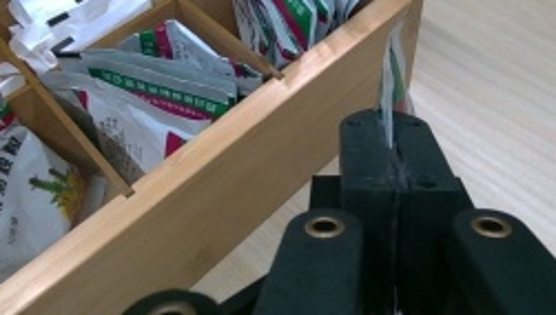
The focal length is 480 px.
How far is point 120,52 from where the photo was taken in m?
0.199

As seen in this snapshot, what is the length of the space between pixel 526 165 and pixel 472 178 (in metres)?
0.030

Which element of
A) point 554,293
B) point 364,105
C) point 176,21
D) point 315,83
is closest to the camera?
point 554,293

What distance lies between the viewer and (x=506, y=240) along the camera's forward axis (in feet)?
0.216

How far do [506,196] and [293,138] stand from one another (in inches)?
4.44

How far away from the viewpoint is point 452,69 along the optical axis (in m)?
0.273

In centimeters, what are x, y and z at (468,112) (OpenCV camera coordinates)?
(10.7, -2.5, 25.8)

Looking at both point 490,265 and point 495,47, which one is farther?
point 495,47

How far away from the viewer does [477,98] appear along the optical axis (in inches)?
10.27

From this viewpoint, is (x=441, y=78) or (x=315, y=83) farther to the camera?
(x=441, y=78)

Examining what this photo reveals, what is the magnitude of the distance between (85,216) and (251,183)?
0.267 ft

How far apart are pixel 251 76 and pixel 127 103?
0.049 metres

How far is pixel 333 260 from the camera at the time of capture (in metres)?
0.066

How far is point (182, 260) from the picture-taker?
20.5 cm

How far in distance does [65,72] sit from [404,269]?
0.165m

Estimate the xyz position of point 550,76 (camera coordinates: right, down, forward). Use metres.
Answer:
(0.161, -0.047, 0.263)

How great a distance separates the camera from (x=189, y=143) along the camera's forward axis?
178mm

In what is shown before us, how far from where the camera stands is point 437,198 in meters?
0.077

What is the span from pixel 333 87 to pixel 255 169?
47mm

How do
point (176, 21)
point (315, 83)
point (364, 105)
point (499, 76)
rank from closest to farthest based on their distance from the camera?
point (315, 83) → point (176, 21) → point (364, 105) → point (499, 76)

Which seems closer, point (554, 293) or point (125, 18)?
point (554, 293)

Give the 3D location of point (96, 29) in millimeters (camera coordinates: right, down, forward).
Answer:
(-78, -56, 215)

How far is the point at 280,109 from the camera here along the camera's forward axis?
0.607 ft
